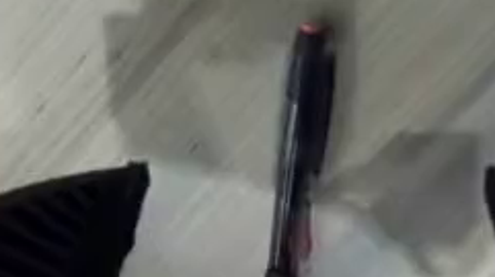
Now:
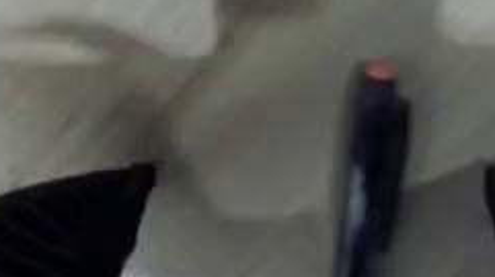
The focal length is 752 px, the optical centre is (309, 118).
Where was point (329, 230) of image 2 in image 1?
[275, 151]
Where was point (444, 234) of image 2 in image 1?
[370, 166]
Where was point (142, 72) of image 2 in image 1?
[137, 23]
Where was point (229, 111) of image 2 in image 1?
[201, 57]
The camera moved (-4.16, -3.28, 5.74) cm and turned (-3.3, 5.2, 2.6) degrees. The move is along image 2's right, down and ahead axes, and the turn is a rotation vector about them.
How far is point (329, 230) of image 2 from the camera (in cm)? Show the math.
Same point in image 1: (275, 151)
Lens distortion: small
Corrected for the turn = (275, 151) rotated by (3.3, -5.2, -2.6) degrees = (207, 111)
Parallax in x = 207 - 329 = -122 px
Pixels from centre = 207 - 309 = -102 px
Depth = (focal length × move right - pixels from centre × move ahead) / parallax = (752 × (-4.16) - (-102) × 5.74) / (-122) = (-3128.32 - (-585.48)) / (-122) = -2542.84 / (-122) = 20.8 cm
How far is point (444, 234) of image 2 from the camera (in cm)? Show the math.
Same point in image 1: (370, 166)
Lens distortion: small
Corrected for the turn = (370, 166) rotated by (3.3, -5.2, -2.6) degrees = (303, 121)
Parallax in x = 303 - 444 = -141 px
Pixels from centre = 303 - 309 = -6 px
Depth = (focal length × move right - pixels from centre × move ahead) / parallax = (752 × (-4.16) - (-6) × 5.74) / (-141) = (-3128.32 - (-34.44)) / (-141) = -3093.88 / (-141) = 21.9 cm
